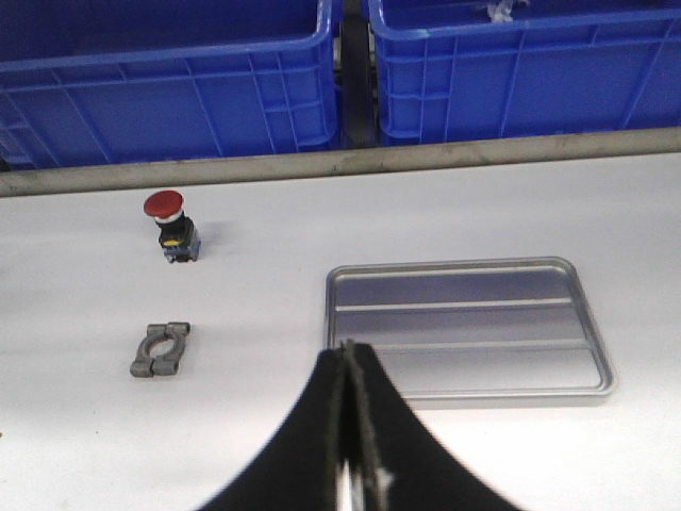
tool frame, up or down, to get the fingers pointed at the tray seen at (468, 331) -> down
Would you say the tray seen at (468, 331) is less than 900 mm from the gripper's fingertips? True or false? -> true
